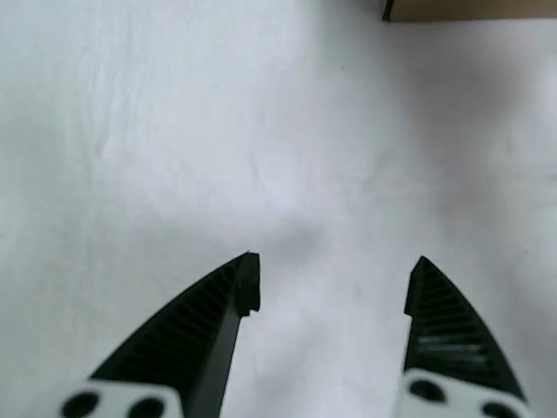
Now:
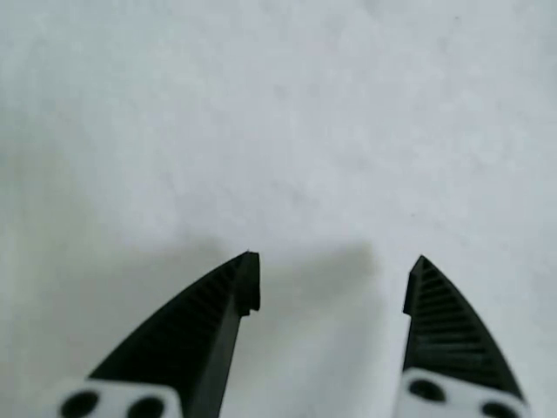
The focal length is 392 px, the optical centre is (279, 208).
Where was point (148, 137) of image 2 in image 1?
hidden
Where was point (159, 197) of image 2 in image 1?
[240, 378]
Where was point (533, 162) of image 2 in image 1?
out of view
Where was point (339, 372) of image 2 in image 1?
out of view
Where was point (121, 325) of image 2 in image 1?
out of view
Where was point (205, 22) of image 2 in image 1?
[296, 219]
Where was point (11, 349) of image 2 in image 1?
out of view
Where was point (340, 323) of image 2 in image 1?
out of view
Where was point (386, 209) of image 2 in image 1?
out of view
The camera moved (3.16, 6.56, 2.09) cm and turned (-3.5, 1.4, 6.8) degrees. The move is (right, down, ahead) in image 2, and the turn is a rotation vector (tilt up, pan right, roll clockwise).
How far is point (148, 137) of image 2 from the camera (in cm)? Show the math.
In image 1: hidden, so can't triangulate
Depth ≈ 14.8 cm
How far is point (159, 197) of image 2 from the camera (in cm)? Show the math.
In image 1: (240, 378)
Lens distortion: small
Corrected for the turn = (240, 378) rotated by (3.5, -1.4, -6.8) degrees = (250, 354)
Shift in y = 354 - 197 = 157 px
Pixels from centre = 354 - 208 = 146 px
Depth = (focal length * move down - pixels from centre * move ahead) / shift = (392 * 6.56 - 146 * 2.09) / 157 = (2571.52 - 305.14) / 157 = 2266.38 / 157 = 14.4 cm
